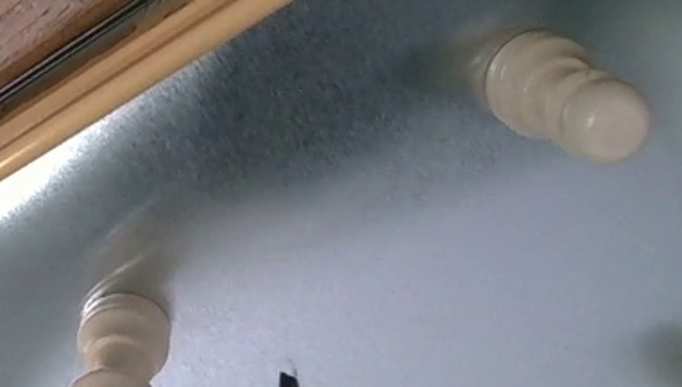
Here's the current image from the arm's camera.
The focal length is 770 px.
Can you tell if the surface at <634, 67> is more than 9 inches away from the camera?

no

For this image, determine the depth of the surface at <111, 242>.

5 inches

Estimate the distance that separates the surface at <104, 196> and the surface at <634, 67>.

4 inches

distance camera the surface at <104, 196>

5 inches

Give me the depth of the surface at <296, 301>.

6 inches

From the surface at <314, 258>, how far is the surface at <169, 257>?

1 inch

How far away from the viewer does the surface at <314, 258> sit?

6 inches

